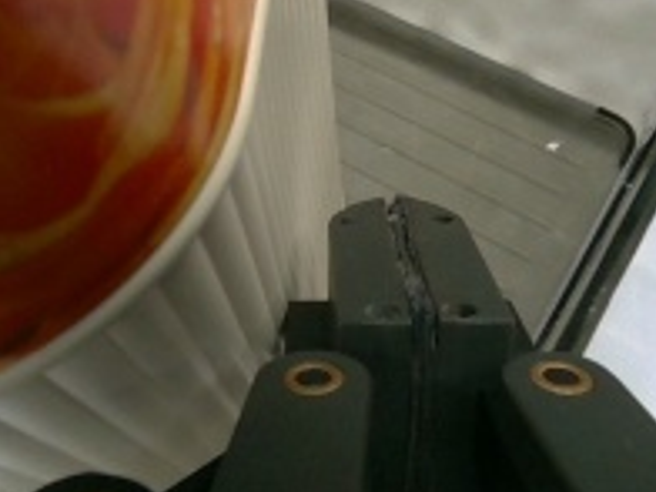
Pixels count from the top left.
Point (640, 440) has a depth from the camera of 2.4 in.
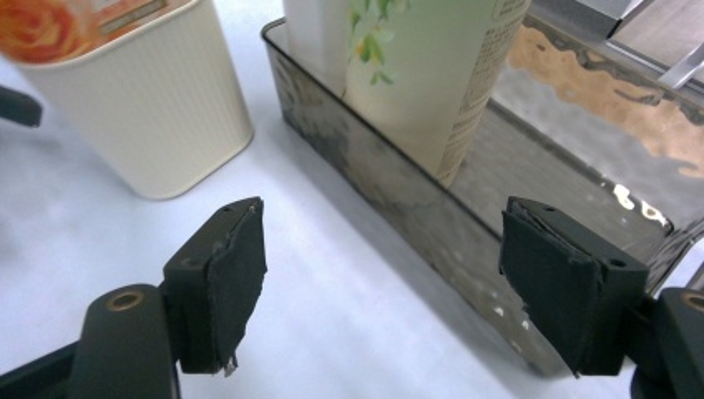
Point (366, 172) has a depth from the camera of 8.7 in.
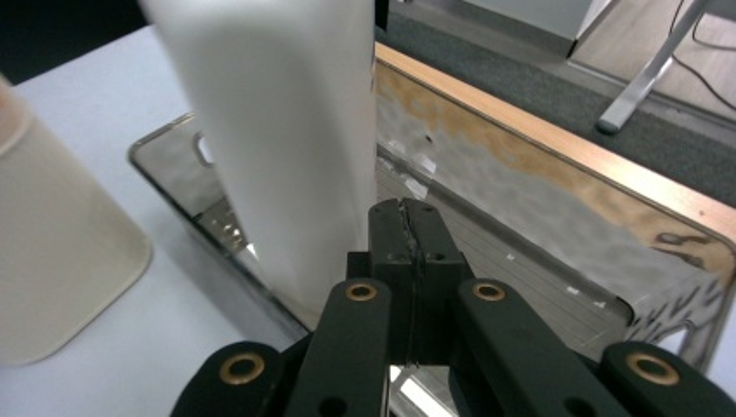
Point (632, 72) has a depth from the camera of 53.3 in.
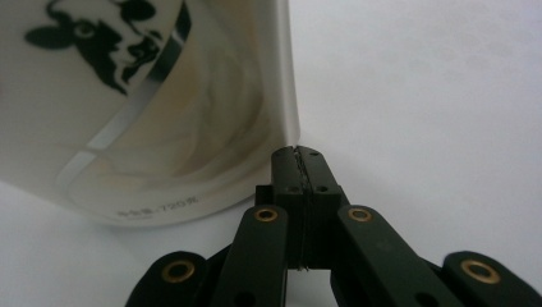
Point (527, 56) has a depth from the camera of 6.0 in.
